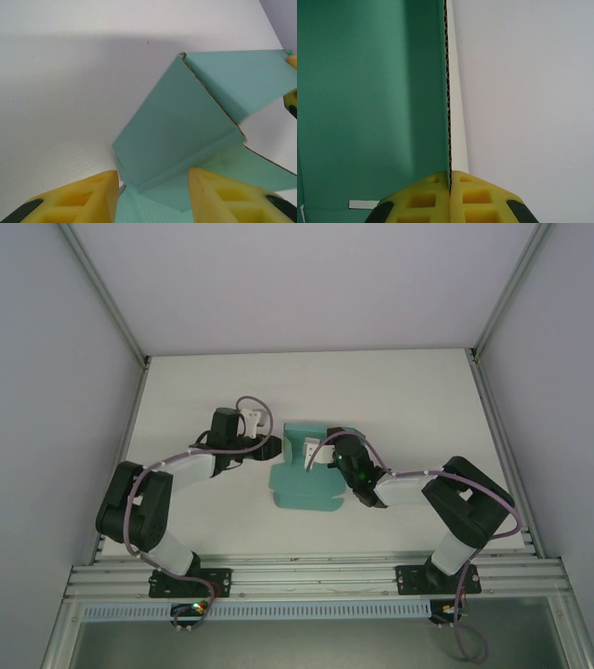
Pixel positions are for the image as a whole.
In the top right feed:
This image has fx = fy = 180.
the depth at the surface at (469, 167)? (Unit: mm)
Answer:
530 mm, roughly.
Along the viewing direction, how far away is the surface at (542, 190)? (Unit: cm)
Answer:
46.3 cm from the camera.
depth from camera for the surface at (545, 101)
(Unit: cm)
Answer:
Somewhere near 42.9 cm.
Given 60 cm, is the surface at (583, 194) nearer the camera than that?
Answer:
Yes.
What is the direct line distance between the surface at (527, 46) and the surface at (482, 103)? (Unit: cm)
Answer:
Approximately 17.5 cm.
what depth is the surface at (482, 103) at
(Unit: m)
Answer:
0.490 m or so.
